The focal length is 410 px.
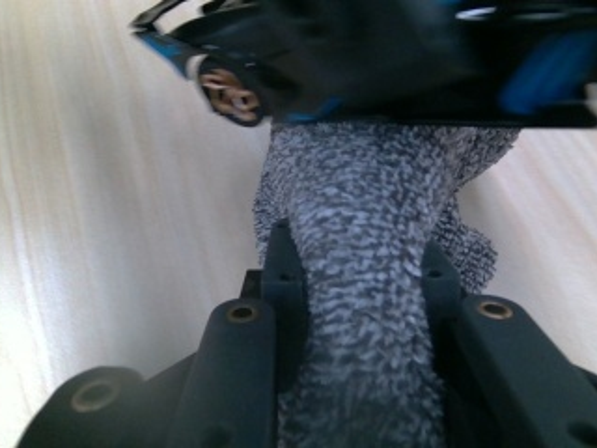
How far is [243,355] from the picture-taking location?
0.061 metres

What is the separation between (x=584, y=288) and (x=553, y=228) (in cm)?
2.4

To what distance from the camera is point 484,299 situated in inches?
2.93

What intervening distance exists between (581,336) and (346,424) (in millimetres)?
118

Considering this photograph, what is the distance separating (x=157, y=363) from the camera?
0.144 m

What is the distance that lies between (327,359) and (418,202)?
36 mm

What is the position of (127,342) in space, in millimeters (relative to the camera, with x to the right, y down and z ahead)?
(-62, 43, 148)

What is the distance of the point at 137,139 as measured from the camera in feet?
0.588

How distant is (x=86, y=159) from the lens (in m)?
0.177

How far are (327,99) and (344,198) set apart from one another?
2.0cm

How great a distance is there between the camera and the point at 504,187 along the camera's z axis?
161 millimetres

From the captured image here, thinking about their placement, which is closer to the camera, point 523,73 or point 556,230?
point 523,73

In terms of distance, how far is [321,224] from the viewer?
0.260ft

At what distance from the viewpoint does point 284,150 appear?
0.093 meters

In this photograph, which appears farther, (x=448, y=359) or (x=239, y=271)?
(x=239, y=271)

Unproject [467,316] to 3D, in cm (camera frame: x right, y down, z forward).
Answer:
(2.9, 1.6, 6.9)

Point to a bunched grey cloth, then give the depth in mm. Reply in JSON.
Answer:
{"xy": [370, 280], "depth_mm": 72}

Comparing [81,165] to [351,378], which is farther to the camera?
[81,165]
